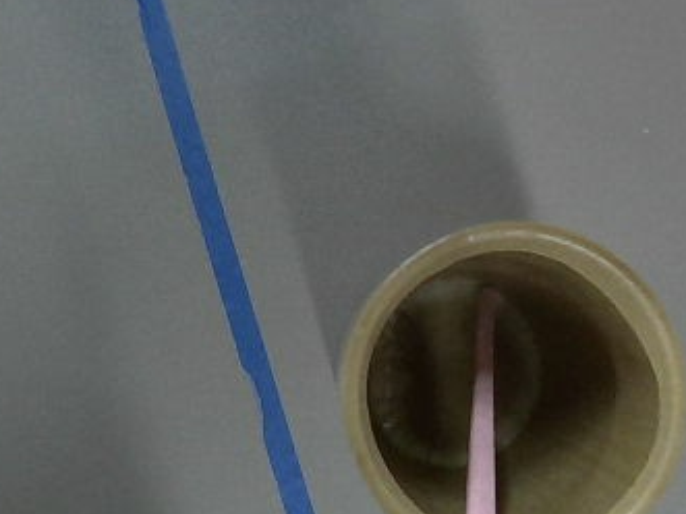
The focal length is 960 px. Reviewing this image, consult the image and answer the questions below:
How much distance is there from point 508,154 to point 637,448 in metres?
0.15

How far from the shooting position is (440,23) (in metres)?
0.36

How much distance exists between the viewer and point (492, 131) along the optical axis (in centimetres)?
35.6

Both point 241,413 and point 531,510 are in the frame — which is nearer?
point 531,510

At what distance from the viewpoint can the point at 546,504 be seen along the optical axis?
0.26 m

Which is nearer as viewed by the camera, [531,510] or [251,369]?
[531,510]

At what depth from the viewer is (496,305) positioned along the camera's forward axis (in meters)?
0.34

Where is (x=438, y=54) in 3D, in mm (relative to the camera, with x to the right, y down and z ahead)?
(35, -74, 358)

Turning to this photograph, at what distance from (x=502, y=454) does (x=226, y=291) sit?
11.5 centimetres

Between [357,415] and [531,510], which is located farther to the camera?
[531,510]

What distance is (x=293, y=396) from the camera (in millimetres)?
348

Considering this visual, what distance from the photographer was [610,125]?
0.36 metres

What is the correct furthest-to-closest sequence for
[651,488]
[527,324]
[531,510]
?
1. [527,324]
2. [531,510]
3. [651,488]

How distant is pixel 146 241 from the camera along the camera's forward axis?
353 mm

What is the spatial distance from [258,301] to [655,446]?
6.62 inches

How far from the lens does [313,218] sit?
353 mm

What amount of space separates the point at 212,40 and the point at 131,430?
0.15 metres

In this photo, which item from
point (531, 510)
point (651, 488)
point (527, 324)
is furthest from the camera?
point (527, 324)

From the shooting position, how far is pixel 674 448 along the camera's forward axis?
220 millimetres

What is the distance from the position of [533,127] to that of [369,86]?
6.2cm

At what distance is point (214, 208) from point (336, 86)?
0.06 metres

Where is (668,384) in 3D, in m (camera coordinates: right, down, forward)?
(0.077, 0.030, 0.223)

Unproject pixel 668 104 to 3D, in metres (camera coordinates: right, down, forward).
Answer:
(0.121, -0.056, 0.356)
